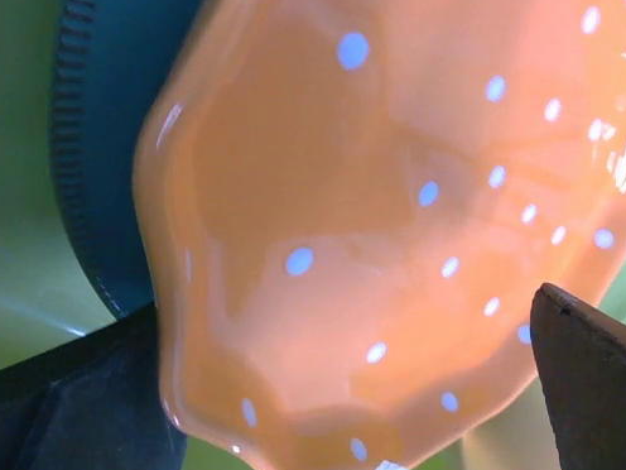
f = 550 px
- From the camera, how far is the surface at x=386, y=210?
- 131 mm
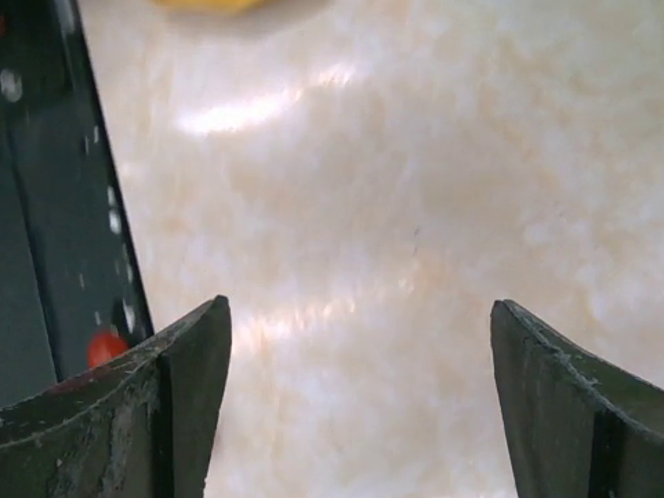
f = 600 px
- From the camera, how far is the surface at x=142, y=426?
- 96 mm
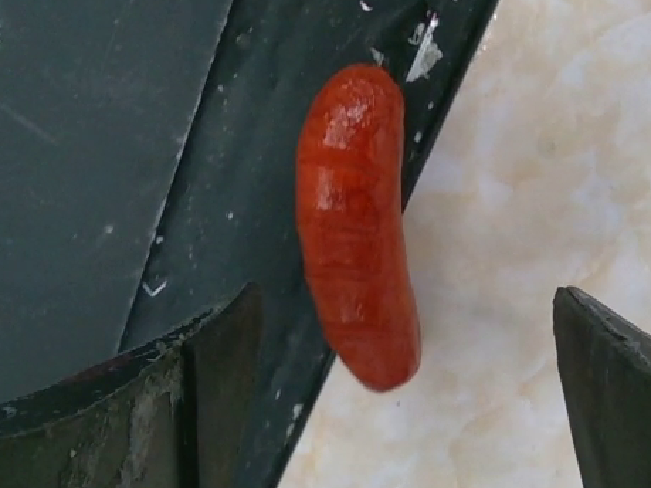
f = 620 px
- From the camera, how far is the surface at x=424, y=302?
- 196 mm
